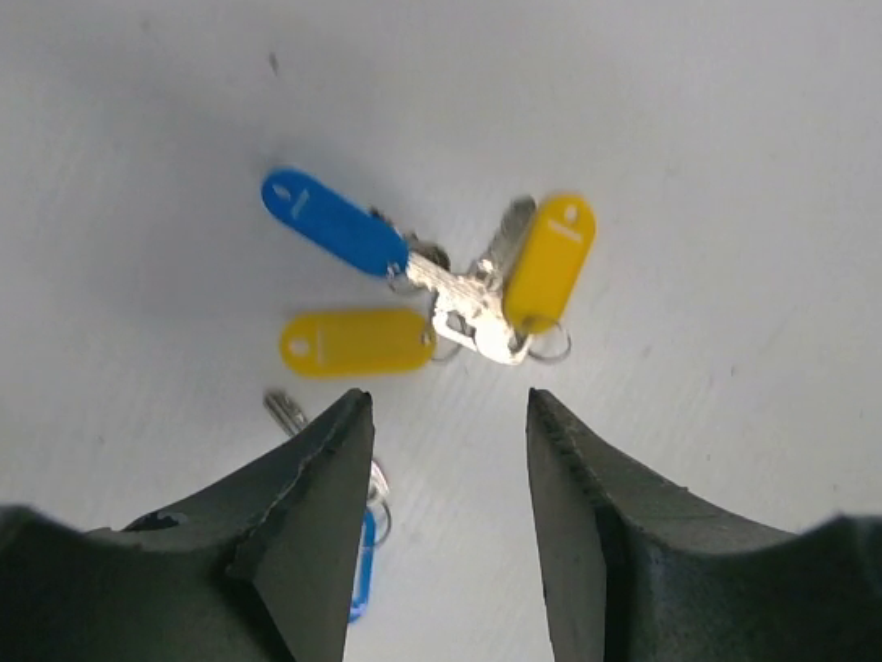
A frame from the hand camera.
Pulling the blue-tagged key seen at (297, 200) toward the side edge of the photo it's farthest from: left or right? right
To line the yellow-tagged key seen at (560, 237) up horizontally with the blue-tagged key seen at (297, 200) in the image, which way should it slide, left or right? left
